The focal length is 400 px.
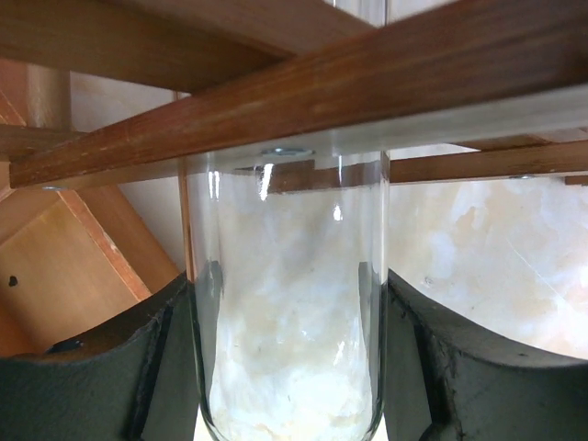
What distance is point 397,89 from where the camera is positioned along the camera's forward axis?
0.150ft

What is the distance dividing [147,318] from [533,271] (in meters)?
0.209

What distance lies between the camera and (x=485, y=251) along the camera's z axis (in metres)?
0.218

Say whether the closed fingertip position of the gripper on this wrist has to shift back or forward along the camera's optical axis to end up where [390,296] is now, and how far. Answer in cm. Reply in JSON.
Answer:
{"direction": "back", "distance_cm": 3.9}

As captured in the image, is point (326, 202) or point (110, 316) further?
point (110, 316)

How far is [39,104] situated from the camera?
140mm

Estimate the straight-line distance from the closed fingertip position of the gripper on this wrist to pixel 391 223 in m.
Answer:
0.089

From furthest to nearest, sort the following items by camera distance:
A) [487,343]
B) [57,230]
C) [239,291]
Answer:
[57,230] → [239,291] → [487,343]

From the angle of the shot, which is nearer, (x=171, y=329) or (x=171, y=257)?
(x=171, y=329)

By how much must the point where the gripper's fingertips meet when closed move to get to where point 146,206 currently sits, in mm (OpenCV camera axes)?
(-79, -27, 66)

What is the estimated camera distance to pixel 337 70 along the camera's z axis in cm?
5.1

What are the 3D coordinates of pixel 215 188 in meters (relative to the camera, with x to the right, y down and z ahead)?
(-0.019, -0.008, 0.095)

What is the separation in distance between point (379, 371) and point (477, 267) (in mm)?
132

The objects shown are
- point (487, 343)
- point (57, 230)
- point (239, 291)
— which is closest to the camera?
point (487, 343)

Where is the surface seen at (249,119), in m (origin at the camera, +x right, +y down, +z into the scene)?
(-0.007, -0.015, 0.061)

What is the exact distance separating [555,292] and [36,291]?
0.284m

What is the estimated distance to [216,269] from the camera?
3.99 inches

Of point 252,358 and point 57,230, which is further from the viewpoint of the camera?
point 57,230

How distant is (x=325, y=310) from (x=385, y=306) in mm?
23

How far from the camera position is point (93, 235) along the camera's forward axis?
0.547 feet

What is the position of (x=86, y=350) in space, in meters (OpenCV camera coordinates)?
(-0.036, 0.023, 0.069)

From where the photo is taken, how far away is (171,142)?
0.243 feet

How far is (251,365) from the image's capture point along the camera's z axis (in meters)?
0.102

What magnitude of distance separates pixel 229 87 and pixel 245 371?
0.235ft

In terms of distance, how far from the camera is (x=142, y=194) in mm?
215

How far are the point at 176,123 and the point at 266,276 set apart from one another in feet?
0.138

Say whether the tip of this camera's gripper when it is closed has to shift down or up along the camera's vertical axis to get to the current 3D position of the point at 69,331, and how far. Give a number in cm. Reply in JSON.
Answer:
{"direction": "down", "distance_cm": 4.1}
